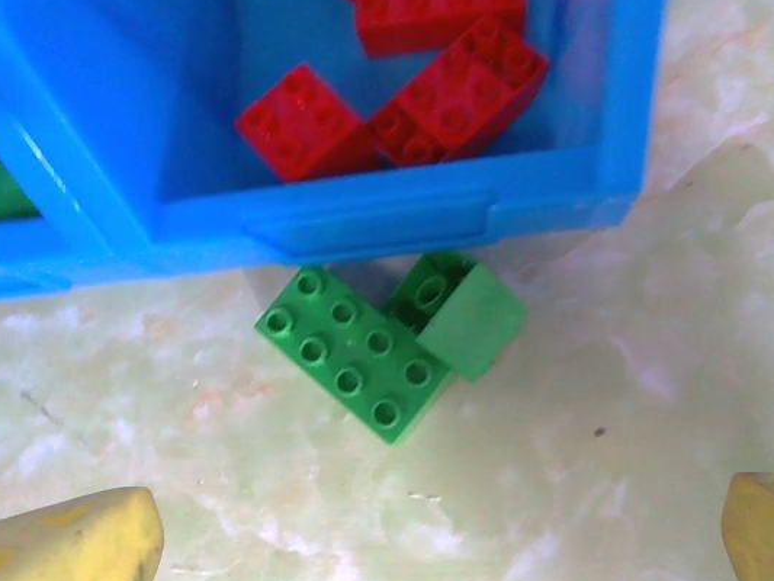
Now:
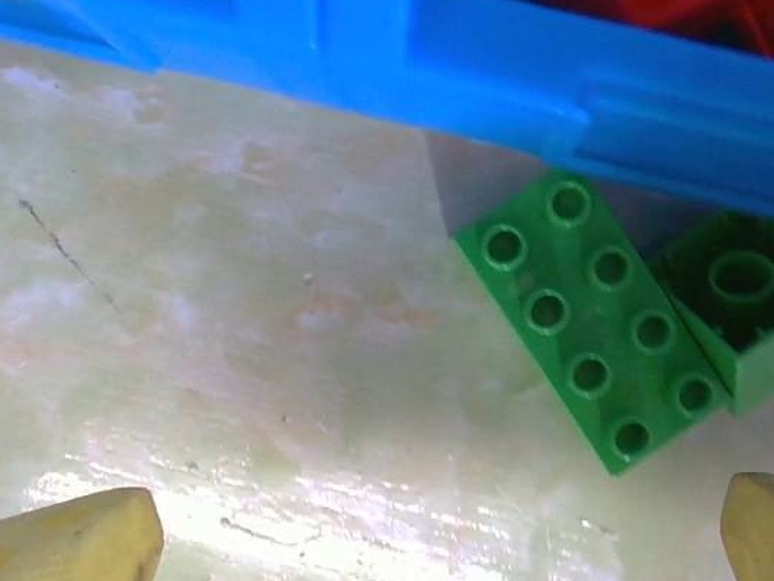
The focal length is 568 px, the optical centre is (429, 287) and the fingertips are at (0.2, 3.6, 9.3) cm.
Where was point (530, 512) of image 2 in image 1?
[374, 498]
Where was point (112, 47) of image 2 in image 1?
[40, 285]
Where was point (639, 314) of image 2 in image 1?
[369, 334]
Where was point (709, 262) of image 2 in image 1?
[416, 289]
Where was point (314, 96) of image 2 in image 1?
[155, 275]
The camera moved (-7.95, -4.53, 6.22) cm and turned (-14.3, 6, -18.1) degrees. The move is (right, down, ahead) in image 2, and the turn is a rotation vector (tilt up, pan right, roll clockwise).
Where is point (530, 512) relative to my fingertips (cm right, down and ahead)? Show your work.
In image 1: (374, 498)
Lens distortion: small
Corrected for the turn = (374, 498) rotated by (14.3, -6, 18.1) degrees = (279, 317)
Disparity in x = 279 - 530 = -251 px
Pixels from centre = 279 - 429 = -150 px
Depth = (focal length · move right - pixels from centre · move ahead) / disparity = (568 · (-7.95) - (-150) · 6.22) / (-251) = (-4515.6 - (-933)) / (-251) = -3582.6 / (-251) = 14.3 cm
Right of the camera = (x - centre x) · depth / focal length = (530 - 429) · 14.3 / 568 = 2.5 cm
Down from the camera = (y - centre y) · depth / focal length = (512 - 287) · 14.3 / 568 = 5.7 cm
From the fingertips = (right, down, depth) - fingertips = (2.5, 5.7, 14.3) - (0.2, 3.6, 9.3) = (2.3, 2.1, 5.0) cm
Would closing now pinch that exact spot? no
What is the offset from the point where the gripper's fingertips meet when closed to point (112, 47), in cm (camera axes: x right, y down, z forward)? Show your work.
In image 1: (40, 285)
Lens distortion: small
Corrected for the turn = (40, 285) rotated by (14.3, -6, 18.1) degrees = (-36, -17)
Disparity in x = -36 - 112 = -148 px
Pixels from centre = -36 - 429 = -465 px
Depth = (focal length · move right - pixels from centre · move ahead) / disparity = (568 · (-7.95) - (-465) · 6.22) / (-148) = (-4515.6 - (-2892.3)) / (-148) = -1623.3 / (-148) = 11.0 cm
Right of the camera = (x - centre x) · depth / focal length = (112 - 429) · 11.0 / 568 = -6.1 cm
Down from the camera = (y - centre y) · depth / focal length = (47 - 287) · 11.0 / 568 = -4.6 cm
From the fingertips = (right, down, depth) - fingertips = (-6.1, -4.6, 11.0) - (0.2, 3.6, 9.3) = (-6.3, -8.2, 1.7) cm
Would closing now pinch that exact spot? no
